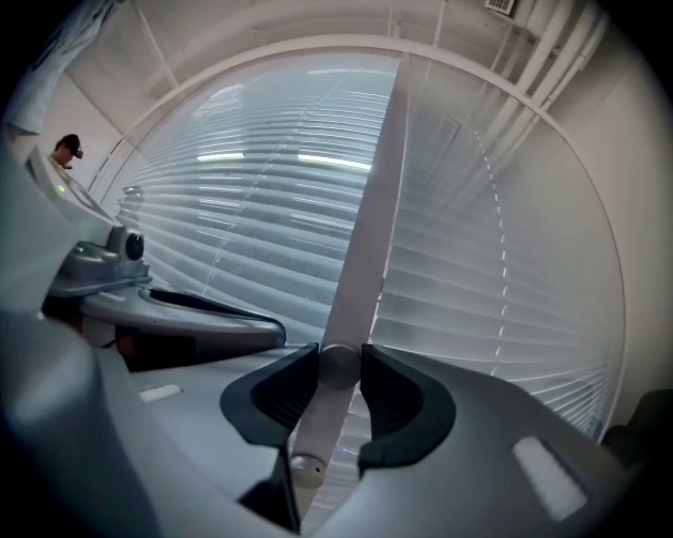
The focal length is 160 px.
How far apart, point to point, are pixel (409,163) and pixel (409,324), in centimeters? approx 20.1 cm
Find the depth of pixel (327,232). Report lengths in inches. Depth: 6.7 in.
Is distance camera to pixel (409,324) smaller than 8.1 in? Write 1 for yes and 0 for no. 1
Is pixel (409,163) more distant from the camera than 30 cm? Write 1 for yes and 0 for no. 0
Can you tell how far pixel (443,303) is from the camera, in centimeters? Roughly 14.1 cm.
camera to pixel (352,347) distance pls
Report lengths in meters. Its depth is about 0.107 m.
